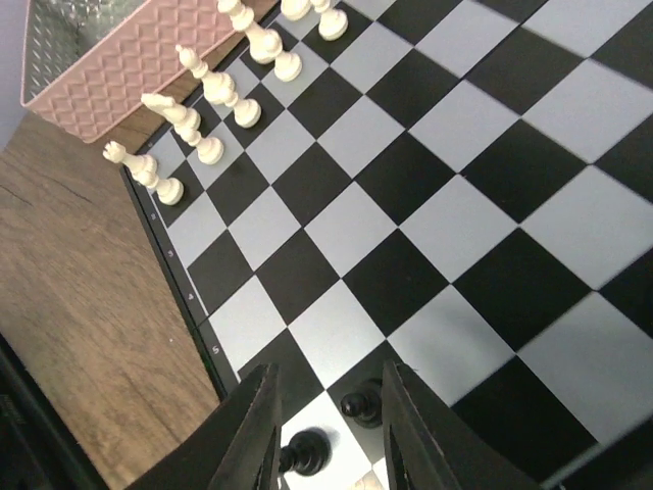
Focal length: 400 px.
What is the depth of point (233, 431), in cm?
6.4
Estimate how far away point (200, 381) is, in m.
0.203
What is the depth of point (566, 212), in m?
0.135
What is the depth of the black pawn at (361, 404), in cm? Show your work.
Physical size ≈ 1.5 cm
Endpoints: (361, 384), (361, 426)
Size in pixels = 426 − 384 = 42 px
Depth = focal length × physical size ÷ size in pixels = 400 × 1.5 ÷ 42 = 14.3 cm
